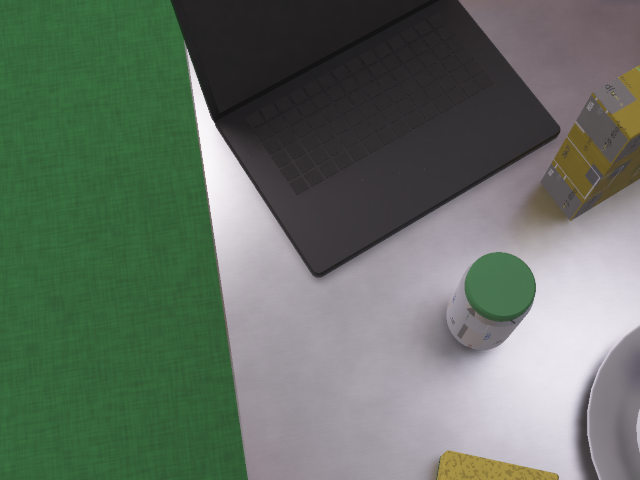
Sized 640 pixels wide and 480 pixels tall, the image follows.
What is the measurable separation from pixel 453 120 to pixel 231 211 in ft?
0.881

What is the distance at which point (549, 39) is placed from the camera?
1041mm

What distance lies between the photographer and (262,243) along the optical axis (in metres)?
0.950

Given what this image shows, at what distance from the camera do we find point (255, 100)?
997mm

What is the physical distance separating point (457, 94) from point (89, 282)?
0.999 m

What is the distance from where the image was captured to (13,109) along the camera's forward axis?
6.175 ft

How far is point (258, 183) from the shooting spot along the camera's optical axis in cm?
96.1

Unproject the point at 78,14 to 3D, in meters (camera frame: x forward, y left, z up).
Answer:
(1.966, 0.539, 0.503)

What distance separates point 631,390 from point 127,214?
1171mm

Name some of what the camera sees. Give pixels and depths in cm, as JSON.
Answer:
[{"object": "laptop", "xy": [358, 111], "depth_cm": 99.3}]

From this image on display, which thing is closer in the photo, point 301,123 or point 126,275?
point 301,123

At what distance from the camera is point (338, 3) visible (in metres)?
0.957

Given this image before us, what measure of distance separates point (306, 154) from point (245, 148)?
0.223ft

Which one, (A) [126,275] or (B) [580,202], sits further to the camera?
(A) [126,275]

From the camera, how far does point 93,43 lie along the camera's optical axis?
6.366ft

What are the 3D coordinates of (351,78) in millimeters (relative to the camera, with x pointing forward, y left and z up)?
(1007, -36, 184)

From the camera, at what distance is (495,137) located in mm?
982

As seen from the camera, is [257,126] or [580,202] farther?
[257,126]
